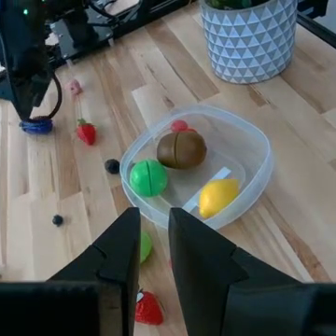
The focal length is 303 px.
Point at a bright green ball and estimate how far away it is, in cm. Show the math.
Pixel: (148, 178)
Edge pixels: (128, 178), (167, 178)
Span in pixels = 167 - 128 = 39 px
True span ≈ 4.9 cm
Distance from the camera = focal length × true span / span in pixels = 303 × 4.9 / 39 = 38.1 cm
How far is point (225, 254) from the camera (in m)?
0.071
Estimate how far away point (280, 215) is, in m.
0.346
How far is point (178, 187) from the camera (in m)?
0.413
